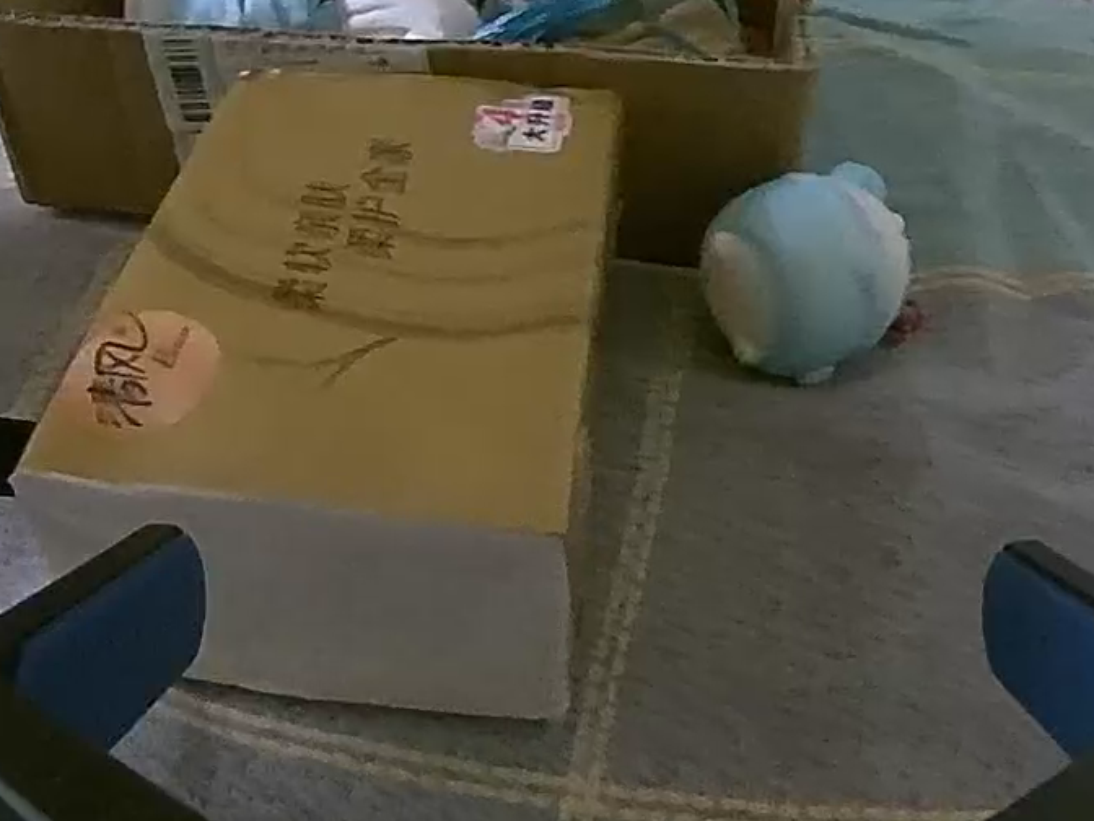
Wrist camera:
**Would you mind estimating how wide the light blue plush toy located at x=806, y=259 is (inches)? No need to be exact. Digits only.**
2

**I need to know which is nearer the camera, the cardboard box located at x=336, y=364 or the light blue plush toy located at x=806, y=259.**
cardboard box

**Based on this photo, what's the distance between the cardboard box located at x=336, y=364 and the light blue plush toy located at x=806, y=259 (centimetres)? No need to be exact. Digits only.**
11

